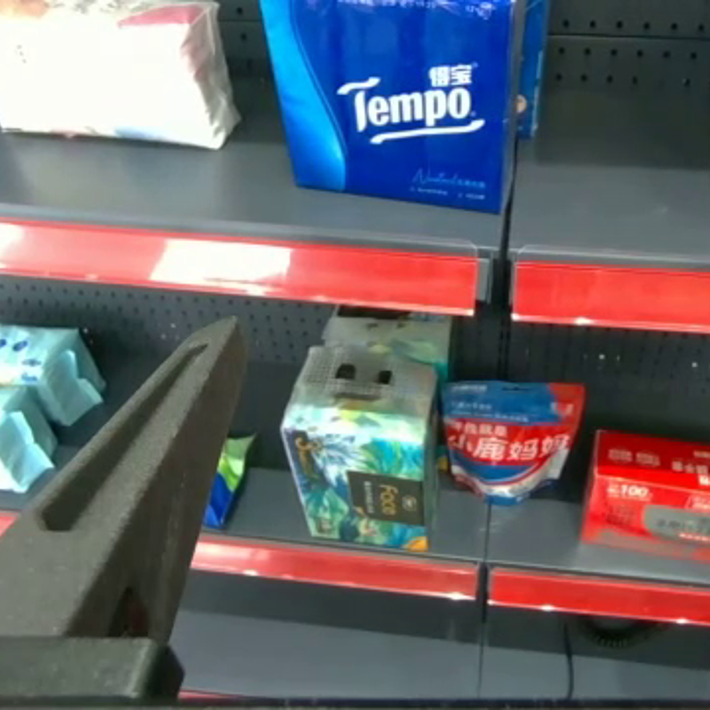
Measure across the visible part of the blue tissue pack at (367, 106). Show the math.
Real size ≈ 16.0 cm
Endpoints: (281, 106), (515, 106)
Size in pixels = 515 - 281 = 234 px
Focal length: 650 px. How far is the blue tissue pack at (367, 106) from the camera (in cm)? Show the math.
Depth = focal length * real size / size in pixels = 650 * 16.0 / 234 = 44.4 cm
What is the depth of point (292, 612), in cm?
103.3
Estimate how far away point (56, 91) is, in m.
0.515
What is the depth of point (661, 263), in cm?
42.3
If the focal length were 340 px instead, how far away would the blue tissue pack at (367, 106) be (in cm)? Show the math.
Depth = focal length * real size / size in pixels = 340 * 16.0 / 234 = 23.2 cm
